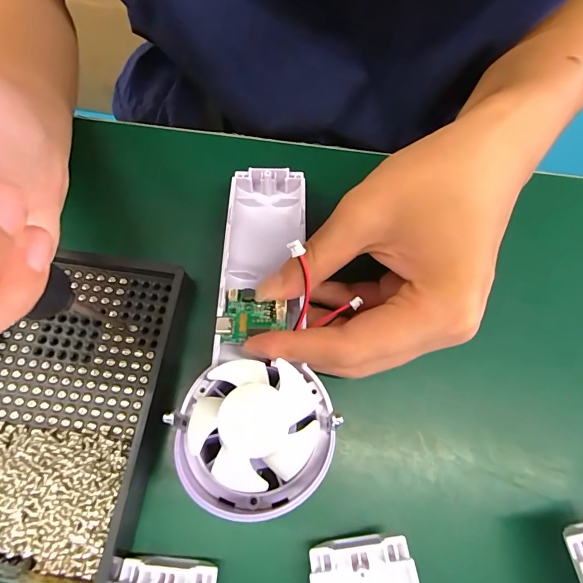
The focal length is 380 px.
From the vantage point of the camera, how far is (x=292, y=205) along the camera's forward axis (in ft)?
0.727

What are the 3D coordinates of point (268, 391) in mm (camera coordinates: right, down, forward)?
(-9, 39, 148)

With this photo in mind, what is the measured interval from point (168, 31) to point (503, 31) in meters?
0.207

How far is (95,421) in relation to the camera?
17.3 cm

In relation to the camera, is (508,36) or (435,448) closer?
(435,448)

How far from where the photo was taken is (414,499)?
0.601 feet

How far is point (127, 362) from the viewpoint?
7.20 inches

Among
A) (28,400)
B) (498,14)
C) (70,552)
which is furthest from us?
(498,14)

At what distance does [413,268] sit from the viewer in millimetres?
145

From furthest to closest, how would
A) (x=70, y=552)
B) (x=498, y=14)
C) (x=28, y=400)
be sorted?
1. (x=498, y=14)
2. (x=28, y=400)
3. (x=70, y=552)

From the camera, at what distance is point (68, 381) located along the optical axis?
0.179 metres

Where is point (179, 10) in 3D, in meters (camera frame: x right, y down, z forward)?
(-0.066, -0.165, 0.221)

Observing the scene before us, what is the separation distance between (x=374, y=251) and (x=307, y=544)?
141 millimetres

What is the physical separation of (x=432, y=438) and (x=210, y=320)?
13.2 centimetres

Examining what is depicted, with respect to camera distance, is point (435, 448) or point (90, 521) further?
point (435, 448)

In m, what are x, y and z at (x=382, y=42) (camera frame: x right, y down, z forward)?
(0.063, -0.173, 0.262)

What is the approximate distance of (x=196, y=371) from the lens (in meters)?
0.203

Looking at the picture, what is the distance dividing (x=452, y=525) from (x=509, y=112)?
19.2 centimetres

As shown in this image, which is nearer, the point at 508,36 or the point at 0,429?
the point at 0,429

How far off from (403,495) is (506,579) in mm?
62

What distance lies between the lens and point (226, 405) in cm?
14.5

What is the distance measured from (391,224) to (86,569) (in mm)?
186

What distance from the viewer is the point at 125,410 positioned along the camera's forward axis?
0.176 metres
